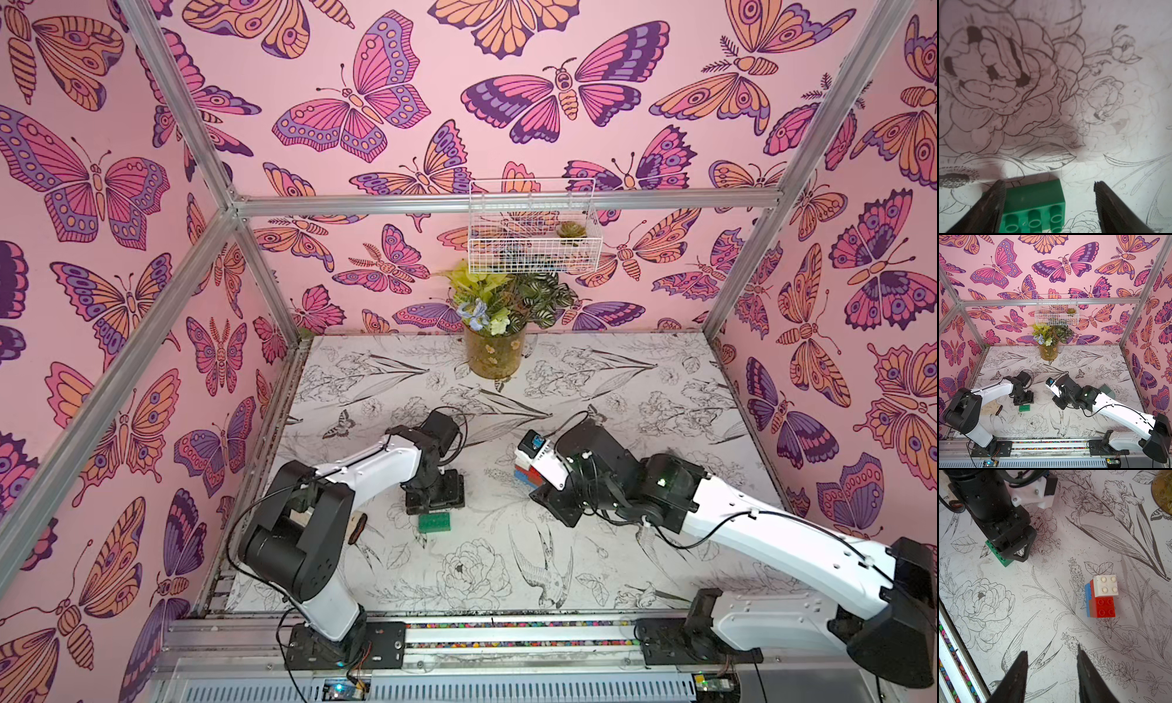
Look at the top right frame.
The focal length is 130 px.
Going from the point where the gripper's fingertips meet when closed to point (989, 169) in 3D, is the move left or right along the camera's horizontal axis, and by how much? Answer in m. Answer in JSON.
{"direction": "left", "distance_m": 0.046}

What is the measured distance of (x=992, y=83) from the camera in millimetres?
70

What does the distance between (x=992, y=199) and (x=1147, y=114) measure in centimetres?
11.9

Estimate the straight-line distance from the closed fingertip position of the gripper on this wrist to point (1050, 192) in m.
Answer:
0.013

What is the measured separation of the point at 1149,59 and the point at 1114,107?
0.111 ft

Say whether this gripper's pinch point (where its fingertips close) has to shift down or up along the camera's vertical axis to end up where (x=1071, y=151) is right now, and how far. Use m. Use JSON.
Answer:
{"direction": "up", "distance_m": 0.023}

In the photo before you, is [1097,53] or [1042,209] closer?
[1097,53]

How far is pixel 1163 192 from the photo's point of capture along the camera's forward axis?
162mm

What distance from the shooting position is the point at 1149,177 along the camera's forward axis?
0.141m

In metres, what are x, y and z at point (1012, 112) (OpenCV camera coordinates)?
(-0.027, -0.002, 0.080)

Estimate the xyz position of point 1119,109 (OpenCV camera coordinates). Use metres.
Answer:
(0.046, -0.005, 0.095)

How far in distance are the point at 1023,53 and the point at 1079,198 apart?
13.4 cm

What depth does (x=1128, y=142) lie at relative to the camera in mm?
112

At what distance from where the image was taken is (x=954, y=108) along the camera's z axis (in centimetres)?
7.2

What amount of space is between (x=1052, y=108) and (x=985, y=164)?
61 mm

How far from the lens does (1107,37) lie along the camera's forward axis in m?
0.072

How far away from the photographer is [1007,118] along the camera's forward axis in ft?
0.266

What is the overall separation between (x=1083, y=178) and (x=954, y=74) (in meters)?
0.120

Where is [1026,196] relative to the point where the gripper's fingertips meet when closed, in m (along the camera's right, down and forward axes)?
(-0.020, 0.009, 0.006)

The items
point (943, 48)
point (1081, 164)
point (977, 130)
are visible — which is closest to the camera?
point (943, 48)

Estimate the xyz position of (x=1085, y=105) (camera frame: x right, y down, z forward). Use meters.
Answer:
(0.020, -0.007, 0.088)

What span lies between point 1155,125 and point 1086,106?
0.212 ft

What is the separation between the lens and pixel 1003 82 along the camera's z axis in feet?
0.233

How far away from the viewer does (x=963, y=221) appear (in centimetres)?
6.0

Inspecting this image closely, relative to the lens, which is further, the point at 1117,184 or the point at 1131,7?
the point at 1117,184

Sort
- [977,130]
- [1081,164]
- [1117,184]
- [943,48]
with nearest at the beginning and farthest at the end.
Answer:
1. [943,48]
2. [977,130]
3. [1081,164]
4. [1117,184]
